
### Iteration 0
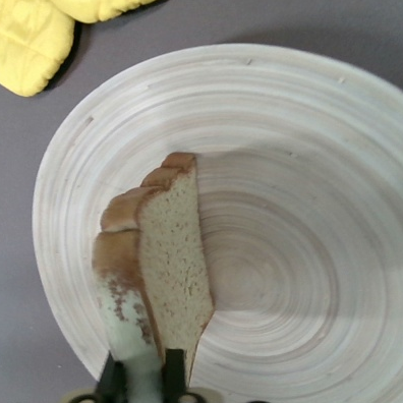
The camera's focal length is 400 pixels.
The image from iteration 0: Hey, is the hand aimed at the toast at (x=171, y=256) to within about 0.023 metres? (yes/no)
No

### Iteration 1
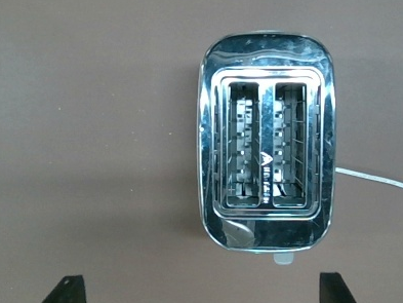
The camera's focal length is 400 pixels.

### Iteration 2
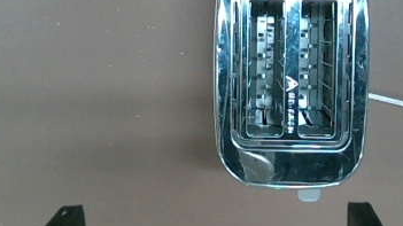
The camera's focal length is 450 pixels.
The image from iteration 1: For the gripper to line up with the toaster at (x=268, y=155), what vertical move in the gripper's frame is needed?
0.005 metres up
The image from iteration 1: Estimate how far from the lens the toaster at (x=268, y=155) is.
Roughly 0.447 metres
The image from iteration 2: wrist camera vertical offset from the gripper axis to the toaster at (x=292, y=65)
0.011 metres up
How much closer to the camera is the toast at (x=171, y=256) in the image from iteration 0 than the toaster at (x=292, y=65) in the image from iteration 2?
0.272 metres
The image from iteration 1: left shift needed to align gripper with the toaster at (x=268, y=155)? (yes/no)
No
